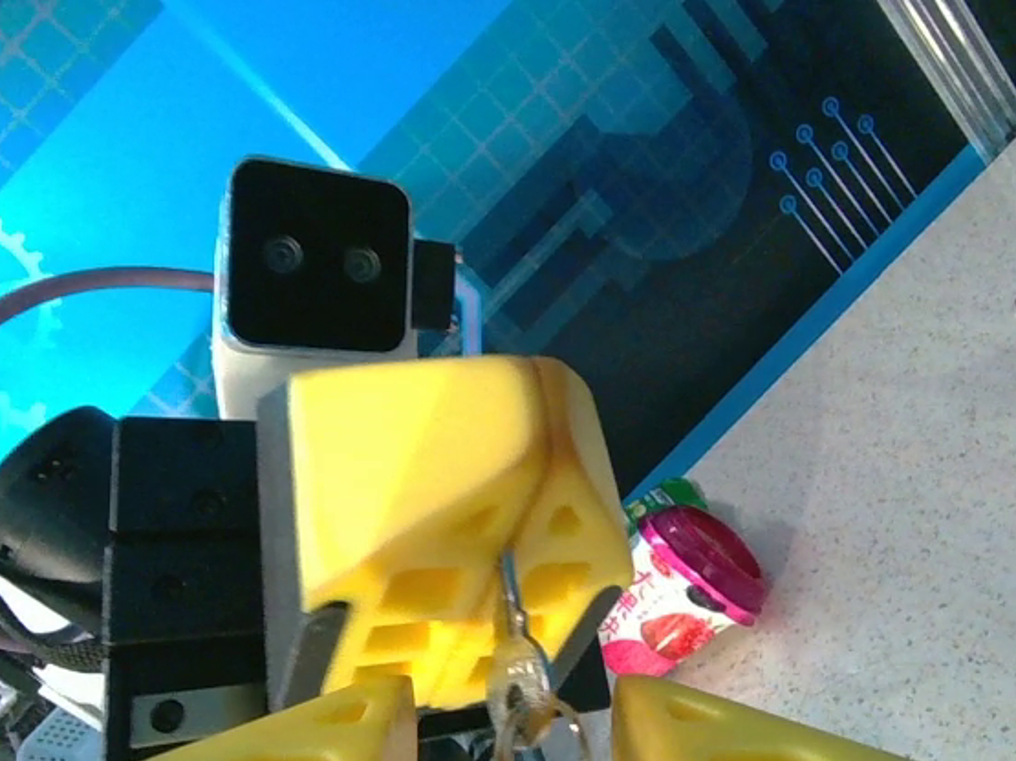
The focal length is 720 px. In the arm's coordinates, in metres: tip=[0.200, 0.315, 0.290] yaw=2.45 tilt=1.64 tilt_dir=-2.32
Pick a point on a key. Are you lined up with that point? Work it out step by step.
Key: at (517, 632)
Going straight down, the gripper lands at: (513, 712)
Offset right in the picture ≈ 0.006 m
Offset up in the picture ≈ 0.005 m
Picture right, in the arm's axes = (cos(yaw), sin(yaw)) = (cos(2.45), sin(2.45)) = (-0.770, 0.638)
Picture up, in the arm's axes = (-sin(yaw), cos(yaw)) = (-0.638, -0.770)
Move = offset right · picture right + offset up · picture up = 0.006 · (-0.770, 0.638) + 0.005 · (-0.638, -0.770) = (-0.008, 0.000) m
Goal = tip + move = (0.200, 0.315) + (-0.008, 0.000) = (0.192, 0.315) m
Length of the move = √((-0.008)² + 0.000²) = 0.008 m
Lined up (within 0.02 m)? 0.008 < 0.02, so yes
